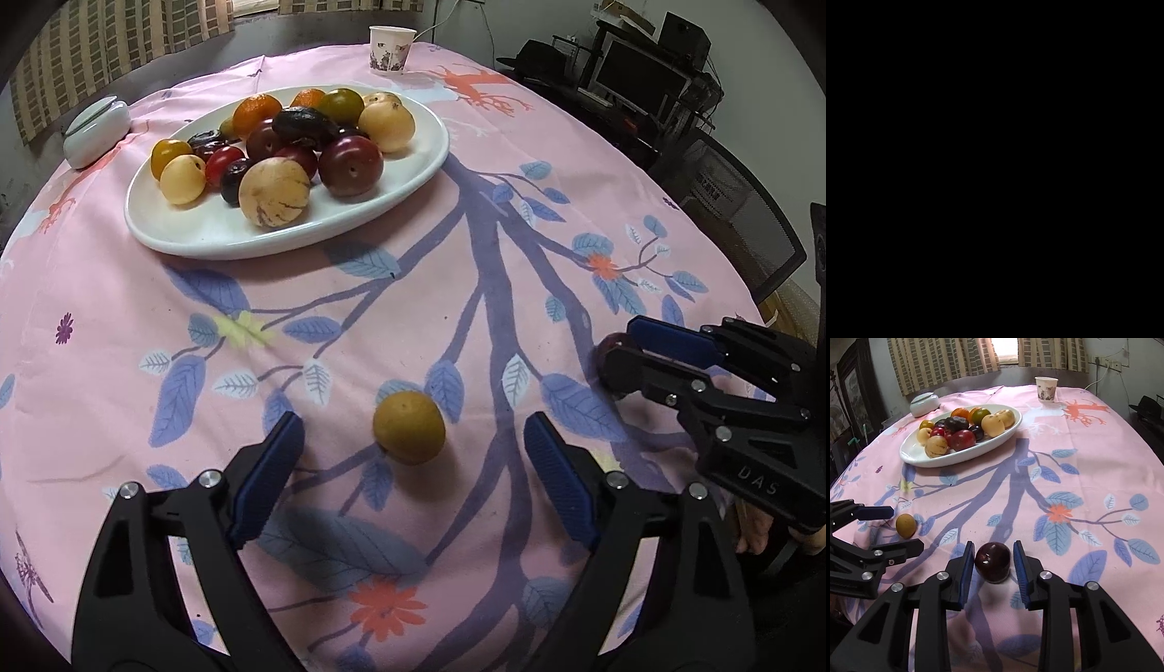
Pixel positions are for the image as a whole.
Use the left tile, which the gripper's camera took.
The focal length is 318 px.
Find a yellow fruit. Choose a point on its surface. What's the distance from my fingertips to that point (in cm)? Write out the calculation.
Where the fingertips would meet: at (411, 411), depth ≈ 13.1 cm
Yellow fruit: at (409, 427), depth ≈ 10.7 cm
Ahead = object depth − fingertip depth = 10.7 − 13.1 = -2.4 cm
Right of the fingertips ≈ -0.1 cm
Down from the fingertips ≈ 0.0 cm
Straight-line distance = √(ahead² + right² + down²) = √((-2.4)² + (-0.1)² + 0.0²) = 2.4 cm
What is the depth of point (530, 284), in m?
0.18
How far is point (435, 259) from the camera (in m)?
0.18
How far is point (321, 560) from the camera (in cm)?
9.3
